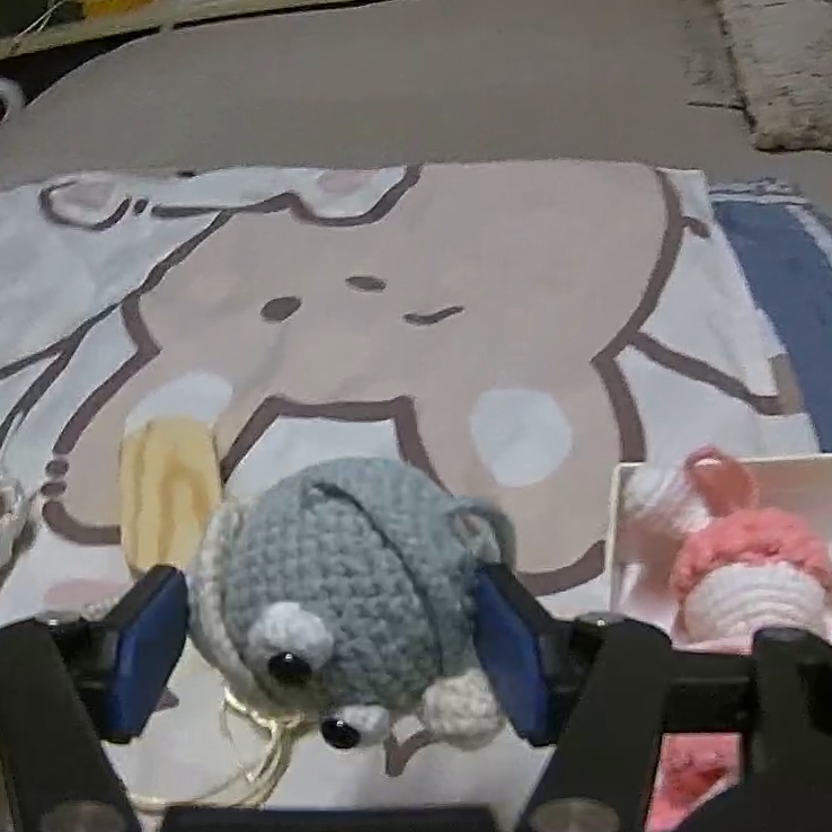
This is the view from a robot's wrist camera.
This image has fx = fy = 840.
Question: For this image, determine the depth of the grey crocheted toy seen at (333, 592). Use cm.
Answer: roughly 12.4 cm

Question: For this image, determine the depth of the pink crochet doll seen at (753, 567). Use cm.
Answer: roughly 22.9 cm

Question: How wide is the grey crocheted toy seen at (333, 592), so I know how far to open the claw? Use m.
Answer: roughly 0.045 m

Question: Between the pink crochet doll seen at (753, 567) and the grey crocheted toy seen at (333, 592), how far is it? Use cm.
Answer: roughly 16.7 cm

